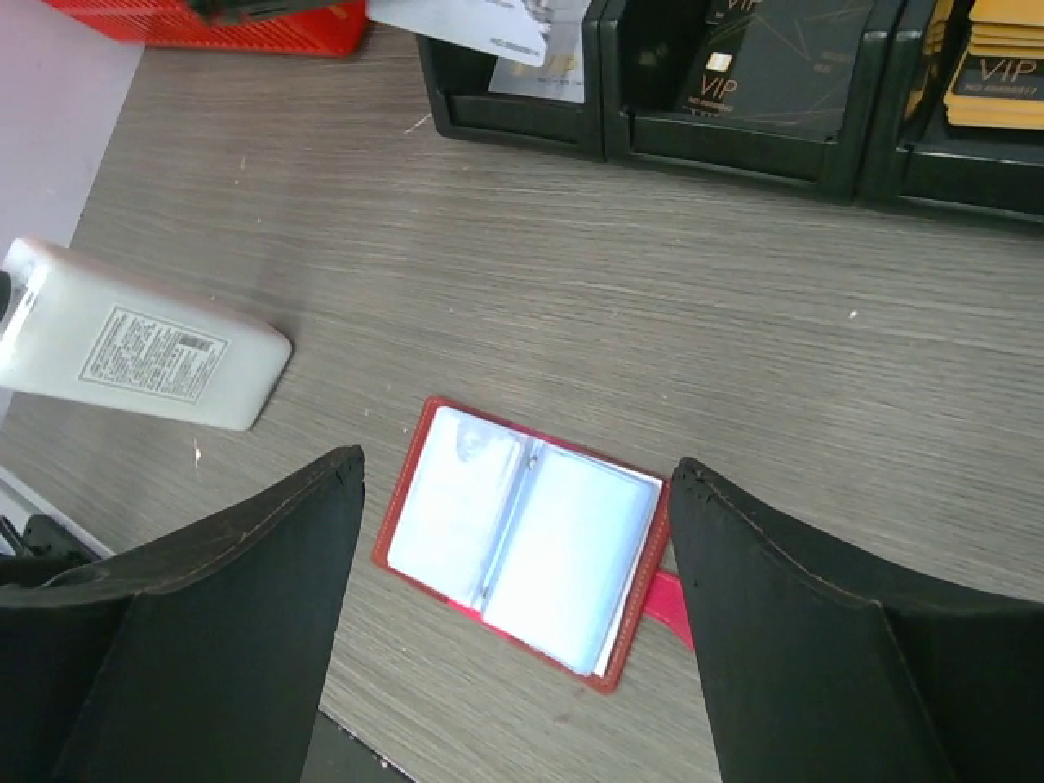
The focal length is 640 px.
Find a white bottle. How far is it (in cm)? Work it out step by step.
Location: (92, 333)
Edge pixels: (112, 407), (154, 282)
Size in pixels = sqrt((154 - 112)**2 + (407 - 282)**2) = 132 px
True size ~ 7.7 cm
Depth = focal length * true size / size in pixels = 640 * 7.7 / 132 = 37.3 cm
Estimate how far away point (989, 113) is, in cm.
25.6
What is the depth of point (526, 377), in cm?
35.4
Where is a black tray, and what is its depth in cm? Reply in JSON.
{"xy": [643, 31], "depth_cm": 29.4}
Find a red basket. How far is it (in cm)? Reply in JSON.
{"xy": [157, 23], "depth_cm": 56.3}
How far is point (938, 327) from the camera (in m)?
0.26
